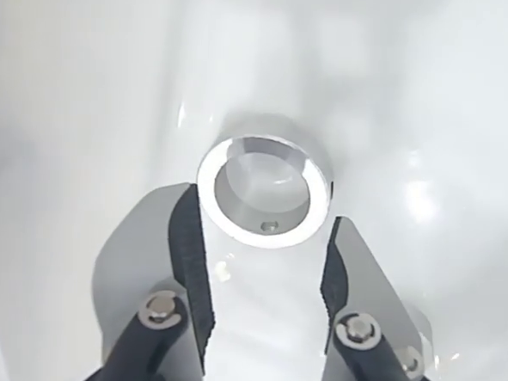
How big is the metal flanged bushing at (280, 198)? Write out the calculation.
Physical size ~ 5.1 cm
Edges: (221, 139), (315, 233)
Size in the image = sqrt((315 - 221)**2 + (233 - 139)**2) = 133 px
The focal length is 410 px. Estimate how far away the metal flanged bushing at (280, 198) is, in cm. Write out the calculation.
Distance from the camera = focal length * physical size / size in the image = 410 * 5.1 / 133 = 15.7 cm
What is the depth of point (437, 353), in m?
0.20
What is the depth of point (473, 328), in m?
0.19
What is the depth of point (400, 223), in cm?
16.2
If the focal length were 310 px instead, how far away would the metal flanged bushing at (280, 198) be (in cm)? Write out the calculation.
Distance from the camera = focal length * physical size / size in the image = 310 * 5.1 / 133 = 11.9 cm
